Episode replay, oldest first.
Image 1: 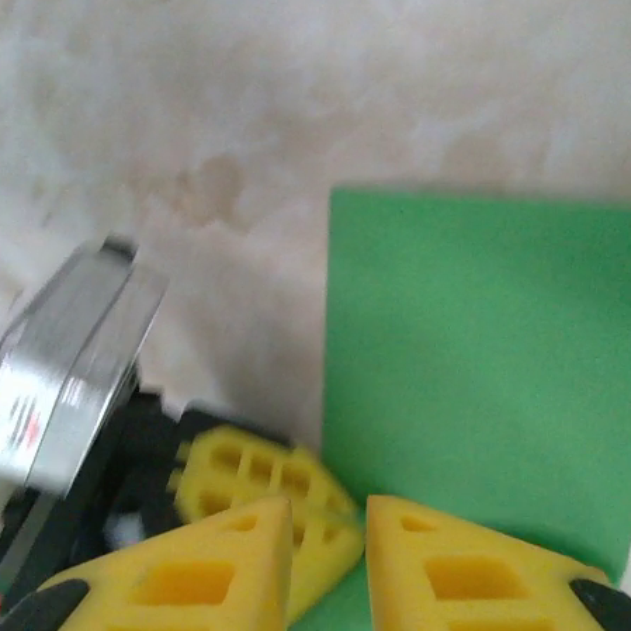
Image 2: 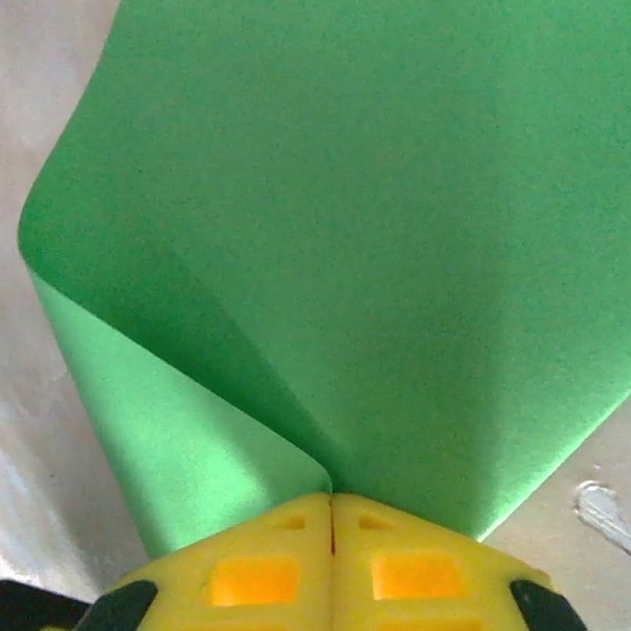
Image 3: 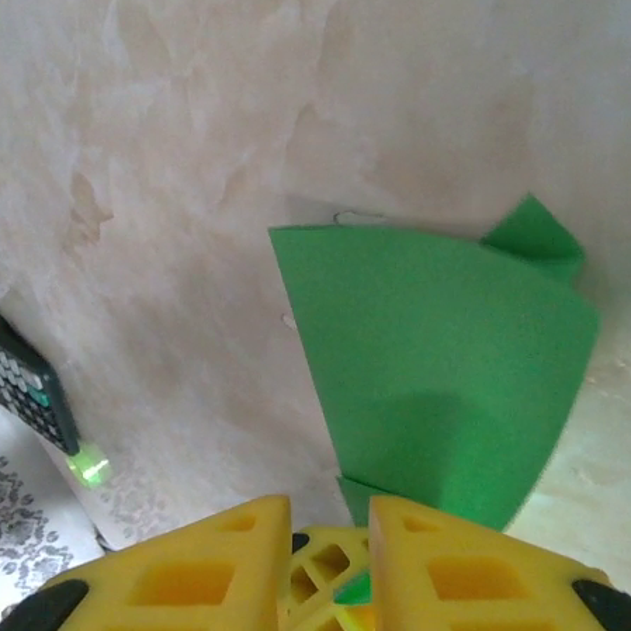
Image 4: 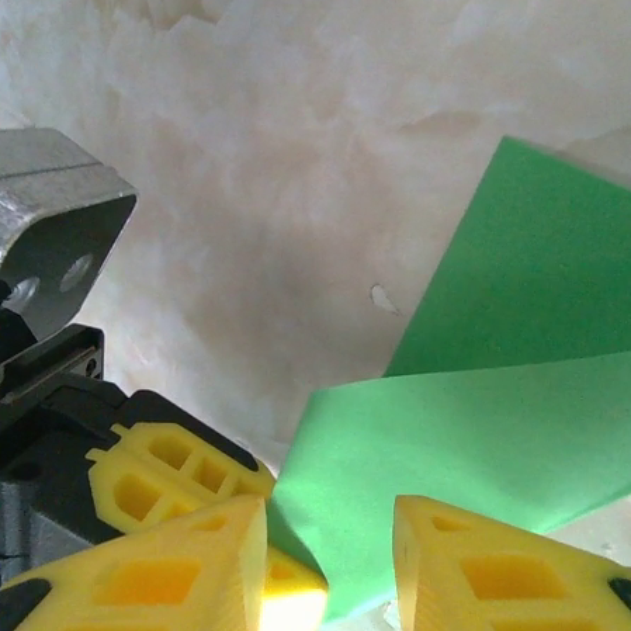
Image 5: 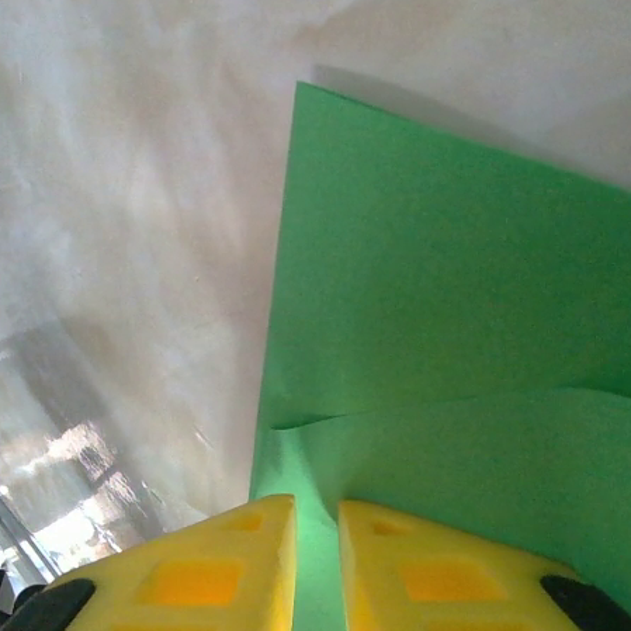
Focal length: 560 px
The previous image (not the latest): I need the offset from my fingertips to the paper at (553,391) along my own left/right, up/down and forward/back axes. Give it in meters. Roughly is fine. right 0.05; up 0.01; forward 0.03
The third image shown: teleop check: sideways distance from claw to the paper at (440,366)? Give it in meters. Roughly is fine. right 0.03
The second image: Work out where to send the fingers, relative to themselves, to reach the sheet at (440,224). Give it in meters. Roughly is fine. right 0.01; up 0.05; forward 0.00
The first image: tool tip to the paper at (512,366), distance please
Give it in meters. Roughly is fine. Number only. 0.07
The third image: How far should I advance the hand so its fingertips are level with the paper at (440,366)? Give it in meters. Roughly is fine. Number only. 0.05
